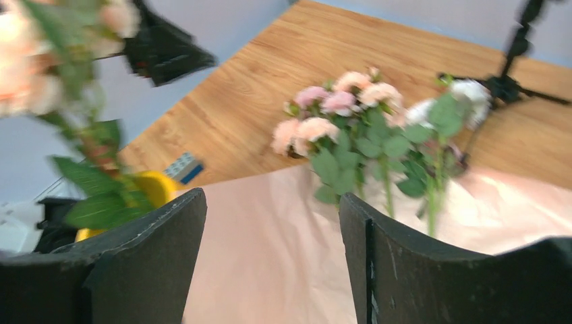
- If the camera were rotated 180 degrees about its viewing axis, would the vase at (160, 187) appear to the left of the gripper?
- no
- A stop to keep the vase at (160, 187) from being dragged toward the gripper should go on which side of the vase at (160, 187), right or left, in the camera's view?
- right
